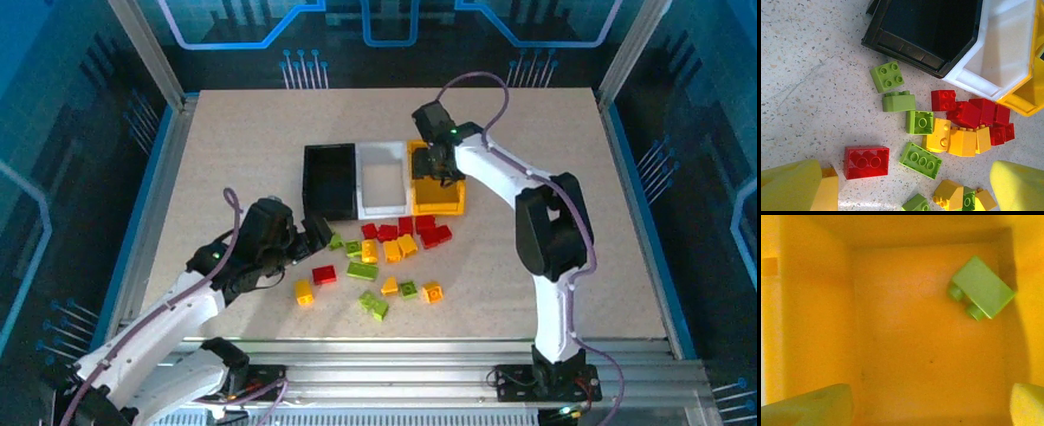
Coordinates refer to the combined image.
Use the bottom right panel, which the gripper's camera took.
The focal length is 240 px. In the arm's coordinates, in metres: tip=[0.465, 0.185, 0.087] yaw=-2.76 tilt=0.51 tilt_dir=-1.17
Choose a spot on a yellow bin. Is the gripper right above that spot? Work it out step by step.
Yellow bin: at (774, 310)
Going straight down, the gripper lands at: (932, 362)
Gap right in the image ≈ -0.058 m
Gap up in the image ≈ 0.034 m
Image right, in the arm's axes = (cos(yaw), sin(yaw)) = (cos(-2.76), sin(-2.76)) = (-0.928, -0.372)
Image up, in the arm's axes = (-sin(yaw), cos(yaw)) = (0.372, -0.928)
Move = gap right × image right + gap up × image up = -0.058 × (-0.928, -0.372) + 0.034 × (0.372, -0.928) = (0.066, -0.010) m
Goal = tip + move = (0.465, 0.185) + (0.066, -0.010) = (0.531, 0.175) m
Length of the move = √(0.066² + (-0.010)²) = 0.067 m
Lined up (within 0.02 m)? 0.067 ≥ 0.02, so no
